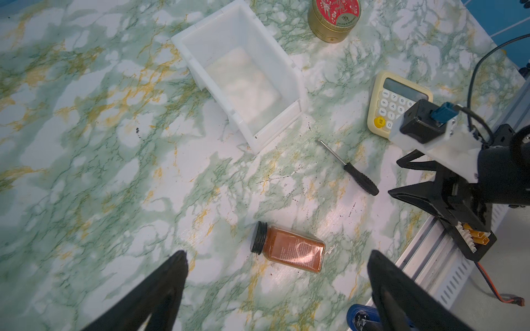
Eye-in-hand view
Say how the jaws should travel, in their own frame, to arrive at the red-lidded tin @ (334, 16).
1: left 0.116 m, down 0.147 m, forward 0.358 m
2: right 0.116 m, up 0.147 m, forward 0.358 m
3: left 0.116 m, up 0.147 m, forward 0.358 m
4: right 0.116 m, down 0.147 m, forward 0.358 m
2
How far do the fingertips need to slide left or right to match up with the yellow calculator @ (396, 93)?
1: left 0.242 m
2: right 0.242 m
2
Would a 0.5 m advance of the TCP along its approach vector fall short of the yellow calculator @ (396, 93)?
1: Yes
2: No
2
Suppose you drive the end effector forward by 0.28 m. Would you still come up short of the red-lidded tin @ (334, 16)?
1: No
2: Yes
2
